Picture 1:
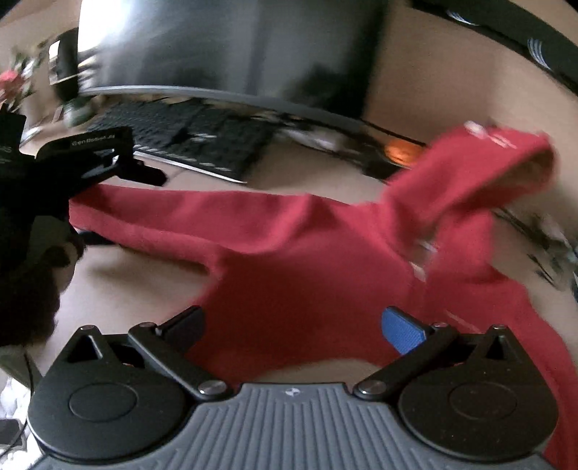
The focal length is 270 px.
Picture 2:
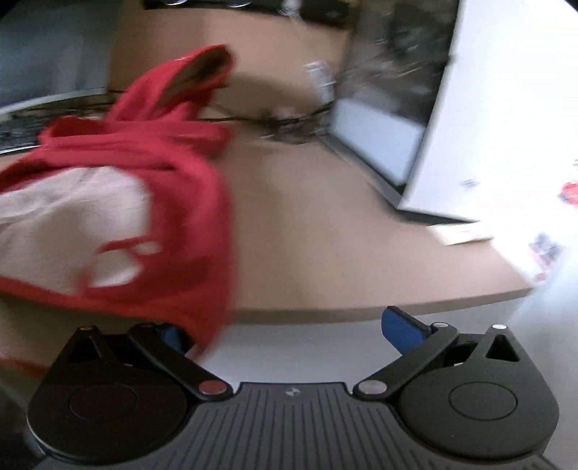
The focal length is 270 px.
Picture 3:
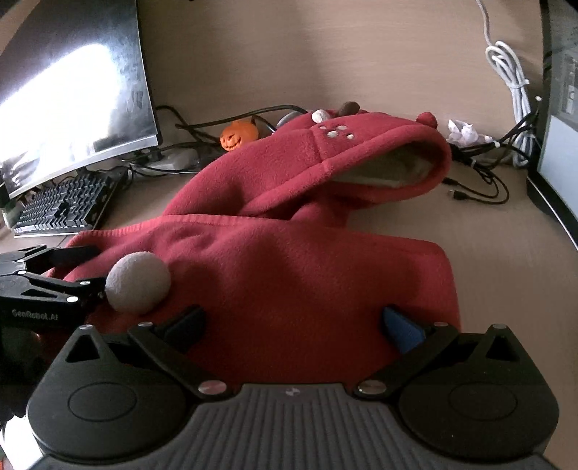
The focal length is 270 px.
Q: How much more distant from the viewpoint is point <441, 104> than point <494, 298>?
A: Point <441, 104> is farther by 15 cm.
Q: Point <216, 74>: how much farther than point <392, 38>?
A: 10 cm more distance.
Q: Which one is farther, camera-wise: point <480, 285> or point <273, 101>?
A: My answer is point <273, 101>.
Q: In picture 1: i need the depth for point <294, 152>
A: It's 47 cm away.
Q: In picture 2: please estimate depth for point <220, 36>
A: Roughly 49 cm.
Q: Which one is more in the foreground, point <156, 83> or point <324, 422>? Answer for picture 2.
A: The closer one is point <324, 422>.
